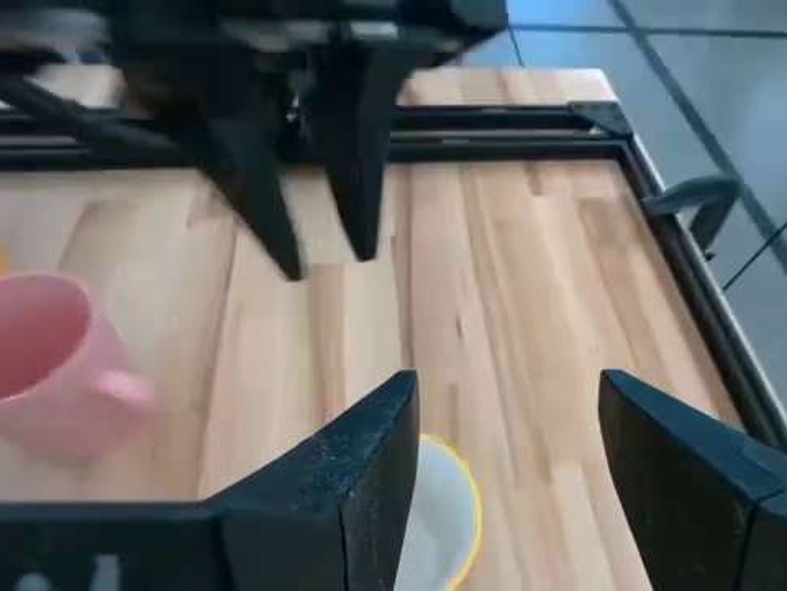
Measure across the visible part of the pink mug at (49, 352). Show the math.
Physical size ≈ 11.1 cm
Edge pixels: (49, 273), (49, 457)
Apparent size = 457 − 273 = 184 px
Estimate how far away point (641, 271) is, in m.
0.490
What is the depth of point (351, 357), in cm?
40.8
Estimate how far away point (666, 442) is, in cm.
7.9
